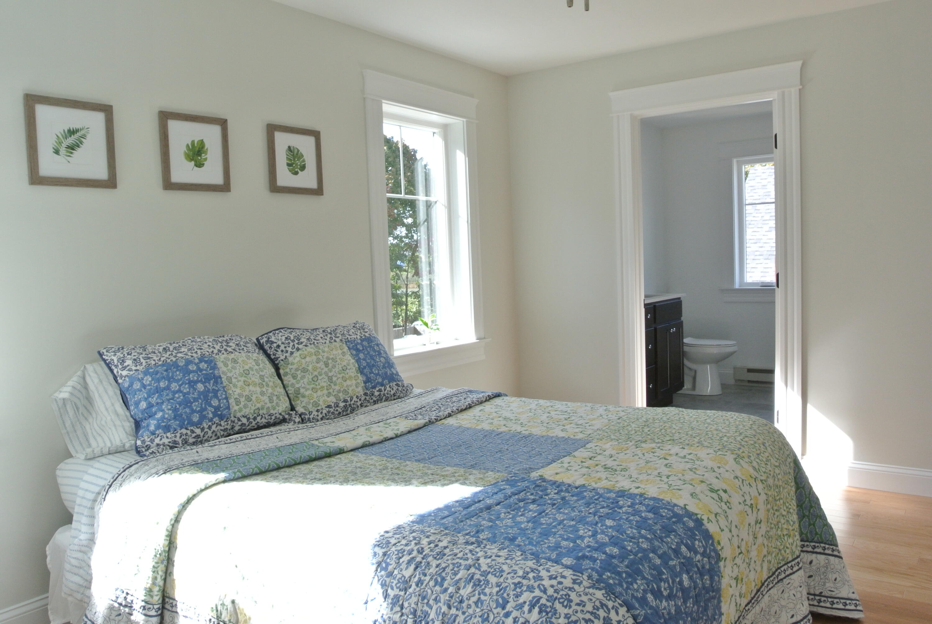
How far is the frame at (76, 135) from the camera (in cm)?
241.2
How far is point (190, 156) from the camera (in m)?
2.778
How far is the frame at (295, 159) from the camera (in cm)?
318.6
